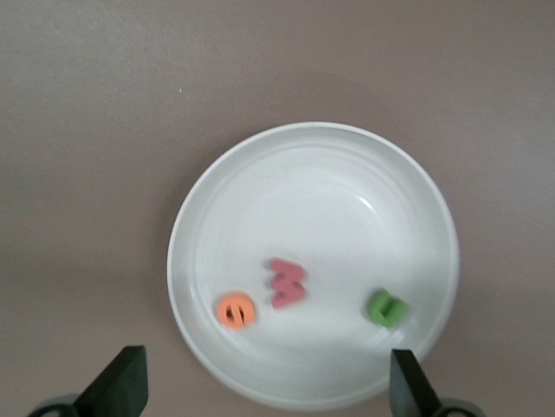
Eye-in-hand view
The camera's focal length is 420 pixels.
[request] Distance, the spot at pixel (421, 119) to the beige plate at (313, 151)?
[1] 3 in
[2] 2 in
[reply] 1
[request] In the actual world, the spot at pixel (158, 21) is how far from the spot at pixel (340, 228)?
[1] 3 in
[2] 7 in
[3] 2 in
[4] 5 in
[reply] 2
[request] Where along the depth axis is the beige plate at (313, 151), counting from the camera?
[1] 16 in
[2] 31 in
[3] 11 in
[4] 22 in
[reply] 3
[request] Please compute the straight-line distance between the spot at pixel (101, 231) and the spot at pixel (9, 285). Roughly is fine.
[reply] 3 in
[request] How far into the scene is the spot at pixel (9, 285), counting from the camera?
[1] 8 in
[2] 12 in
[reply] 2
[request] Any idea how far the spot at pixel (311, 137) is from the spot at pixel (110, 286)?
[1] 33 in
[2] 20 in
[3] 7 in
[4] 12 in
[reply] 3
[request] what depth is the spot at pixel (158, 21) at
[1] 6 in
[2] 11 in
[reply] 2
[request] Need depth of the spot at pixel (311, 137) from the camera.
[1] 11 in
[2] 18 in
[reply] 1
